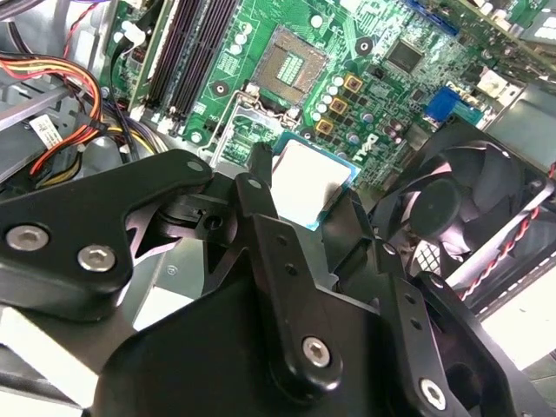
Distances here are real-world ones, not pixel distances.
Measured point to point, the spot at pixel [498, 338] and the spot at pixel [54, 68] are 28.6 cm apart.
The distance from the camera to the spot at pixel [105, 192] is 8.0 cm.
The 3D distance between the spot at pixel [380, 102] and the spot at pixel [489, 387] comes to 21.3 cm.
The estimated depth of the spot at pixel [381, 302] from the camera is 9.4 cm.
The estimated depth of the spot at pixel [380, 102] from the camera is 25.8 cm.
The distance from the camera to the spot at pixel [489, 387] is 8.7 cm.
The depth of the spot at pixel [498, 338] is 15.9 cm.
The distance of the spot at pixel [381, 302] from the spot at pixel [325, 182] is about 6.8 cm.
